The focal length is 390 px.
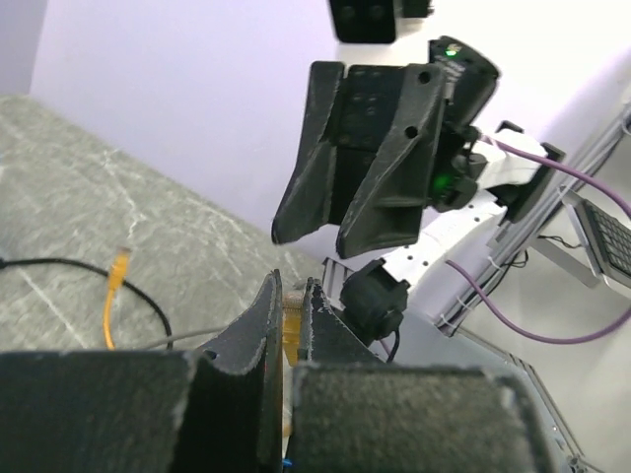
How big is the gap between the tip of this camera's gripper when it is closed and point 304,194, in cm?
6.9

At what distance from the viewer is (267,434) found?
0.062 metres

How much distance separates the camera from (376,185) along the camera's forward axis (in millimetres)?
190

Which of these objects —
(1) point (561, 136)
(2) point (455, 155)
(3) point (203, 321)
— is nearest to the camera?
(2) point (455, 155)

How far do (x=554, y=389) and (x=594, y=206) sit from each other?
57.6 cm

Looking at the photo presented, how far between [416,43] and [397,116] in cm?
6.3

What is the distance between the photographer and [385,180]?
0.198m

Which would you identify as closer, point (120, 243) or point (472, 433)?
point (472, 433)

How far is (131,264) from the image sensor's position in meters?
0.516

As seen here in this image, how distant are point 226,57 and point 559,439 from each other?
94.1cm

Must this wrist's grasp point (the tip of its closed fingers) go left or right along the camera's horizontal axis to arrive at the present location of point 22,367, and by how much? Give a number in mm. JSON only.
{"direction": "left", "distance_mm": 20}

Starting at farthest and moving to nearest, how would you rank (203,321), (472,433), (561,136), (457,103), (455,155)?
(561,136), (203,321), (455,155), (457,103), (472,433)

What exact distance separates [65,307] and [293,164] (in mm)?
476

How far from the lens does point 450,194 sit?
33.8 cm

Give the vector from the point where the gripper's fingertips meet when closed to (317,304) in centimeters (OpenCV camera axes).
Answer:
(0.7, 0.1, -3.7)

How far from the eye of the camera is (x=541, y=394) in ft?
2.778

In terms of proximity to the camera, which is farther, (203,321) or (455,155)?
(203,321)

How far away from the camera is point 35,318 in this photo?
1.247 ft

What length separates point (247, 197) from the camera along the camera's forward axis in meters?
0.804

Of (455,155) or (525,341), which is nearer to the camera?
(455,155)

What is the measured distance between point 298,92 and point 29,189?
18.02 inches

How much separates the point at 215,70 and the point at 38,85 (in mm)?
380

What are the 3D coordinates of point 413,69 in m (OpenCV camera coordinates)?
(0.055, -0.094, 0.212)

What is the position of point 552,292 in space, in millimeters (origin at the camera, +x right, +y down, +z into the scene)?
(567, 126, 909)

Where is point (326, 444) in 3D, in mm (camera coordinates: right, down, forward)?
(1, 16, 29)

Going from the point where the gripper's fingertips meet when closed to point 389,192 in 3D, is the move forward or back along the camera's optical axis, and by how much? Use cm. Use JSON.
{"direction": "forward", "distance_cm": 6.2}

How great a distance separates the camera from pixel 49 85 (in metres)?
0.772
